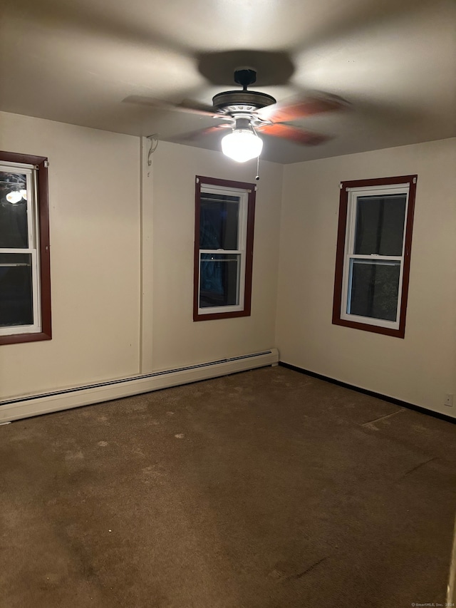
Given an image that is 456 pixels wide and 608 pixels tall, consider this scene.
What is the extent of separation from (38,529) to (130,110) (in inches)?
113

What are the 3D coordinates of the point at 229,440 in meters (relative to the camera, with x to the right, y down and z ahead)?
(0.01, 1.10, 3.61)

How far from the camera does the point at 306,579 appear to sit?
86.0 inches

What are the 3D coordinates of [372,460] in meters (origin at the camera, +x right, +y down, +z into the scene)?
(1.08, 1.17, 3.36)

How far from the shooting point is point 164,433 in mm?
3689

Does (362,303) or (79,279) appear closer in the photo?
(79,279)

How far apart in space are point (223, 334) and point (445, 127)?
9.98ft

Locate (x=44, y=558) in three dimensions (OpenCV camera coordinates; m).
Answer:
(-0.92, 1.28, 2.26)

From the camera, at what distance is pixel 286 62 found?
2408 millimetres

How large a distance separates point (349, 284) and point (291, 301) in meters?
0.84

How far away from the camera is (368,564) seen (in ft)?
7.53

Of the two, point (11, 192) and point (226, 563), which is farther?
point (11, 192)

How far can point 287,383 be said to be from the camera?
200 inches

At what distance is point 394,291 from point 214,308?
6.47 feet

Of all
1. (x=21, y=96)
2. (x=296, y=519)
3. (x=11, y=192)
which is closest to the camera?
(x=296, y=519)

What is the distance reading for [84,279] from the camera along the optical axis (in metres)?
4.18

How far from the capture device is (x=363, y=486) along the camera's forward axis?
9.88 feet

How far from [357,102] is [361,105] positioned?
7 centimetres

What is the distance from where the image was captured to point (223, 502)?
278 centimetres

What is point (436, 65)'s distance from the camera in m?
2.37

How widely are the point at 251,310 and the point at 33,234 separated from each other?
2617 mm

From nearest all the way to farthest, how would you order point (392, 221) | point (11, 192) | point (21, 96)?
point (21, 96) < point (11, 192) < point (392, 221)

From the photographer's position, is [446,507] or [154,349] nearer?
[446,507]
